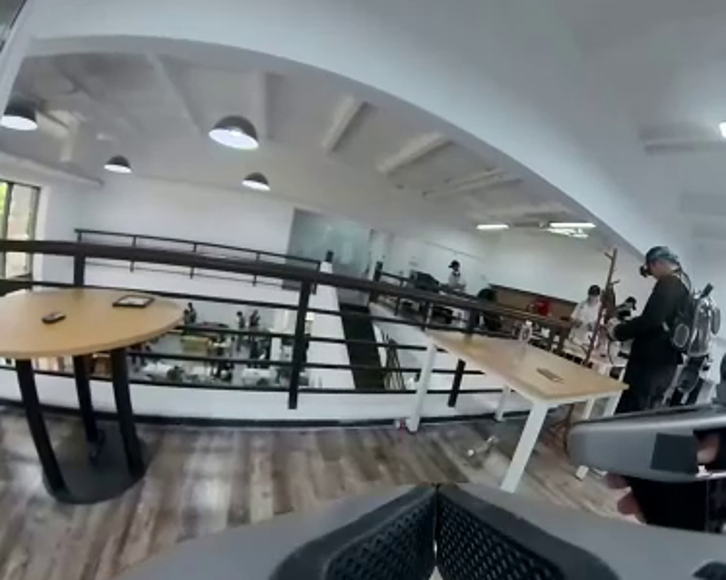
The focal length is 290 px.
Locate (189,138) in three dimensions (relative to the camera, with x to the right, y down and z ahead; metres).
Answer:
(-3.800, -3.288, 5.967)

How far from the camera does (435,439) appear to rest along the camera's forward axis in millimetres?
1831

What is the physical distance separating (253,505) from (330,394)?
101.6cm

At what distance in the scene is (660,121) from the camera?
1979mm

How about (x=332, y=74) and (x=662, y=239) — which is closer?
(x=332, y=74)

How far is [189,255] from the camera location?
5.286ft

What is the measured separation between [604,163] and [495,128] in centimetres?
162.2

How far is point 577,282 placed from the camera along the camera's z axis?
472.2 centimetres

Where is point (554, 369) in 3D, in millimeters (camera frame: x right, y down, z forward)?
(1101, 444, 1419)

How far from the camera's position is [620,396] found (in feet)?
4.440

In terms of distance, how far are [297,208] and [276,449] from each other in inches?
253.37

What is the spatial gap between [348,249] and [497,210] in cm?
384.3

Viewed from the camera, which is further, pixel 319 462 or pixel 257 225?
pixel 257 225

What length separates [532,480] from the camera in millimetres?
1399

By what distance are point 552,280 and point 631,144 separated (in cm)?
319.2

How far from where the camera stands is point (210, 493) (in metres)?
1.118

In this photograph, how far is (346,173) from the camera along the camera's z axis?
721.5 centimetres

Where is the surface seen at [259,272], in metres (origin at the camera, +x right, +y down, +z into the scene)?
(-0.603, -0.108, 1.742)

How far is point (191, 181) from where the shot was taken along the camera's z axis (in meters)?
6.406

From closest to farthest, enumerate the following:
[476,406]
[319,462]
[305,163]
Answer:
[319,462], [476,406], [305,163]

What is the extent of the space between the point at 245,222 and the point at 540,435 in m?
7.082

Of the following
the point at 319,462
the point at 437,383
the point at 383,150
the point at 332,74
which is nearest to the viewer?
the point at 319,462

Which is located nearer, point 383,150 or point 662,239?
point 662,239
